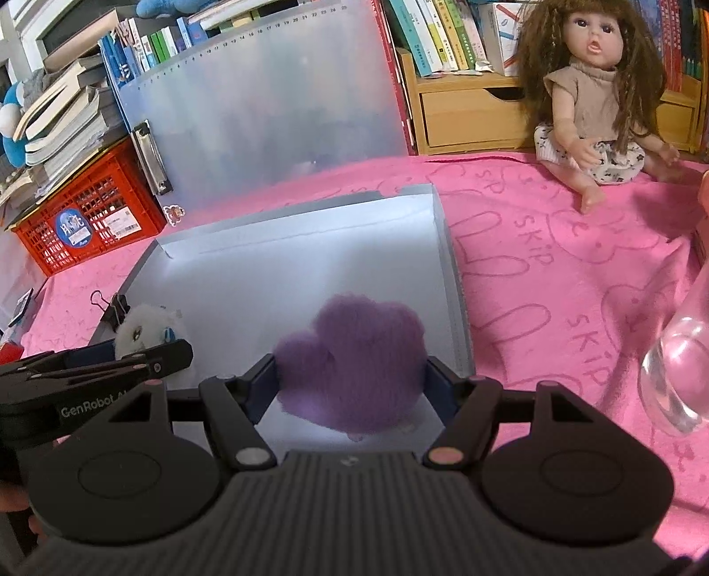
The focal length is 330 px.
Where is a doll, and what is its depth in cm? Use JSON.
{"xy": [592, 71], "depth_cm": 21.0}
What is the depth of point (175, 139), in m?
0.336
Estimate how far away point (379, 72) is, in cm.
30.0
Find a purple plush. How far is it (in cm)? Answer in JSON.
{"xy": [353, 375], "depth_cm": 12.2}
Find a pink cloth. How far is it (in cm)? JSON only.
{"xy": [570, 297], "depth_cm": 19.2}
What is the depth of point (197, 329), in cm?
24.6
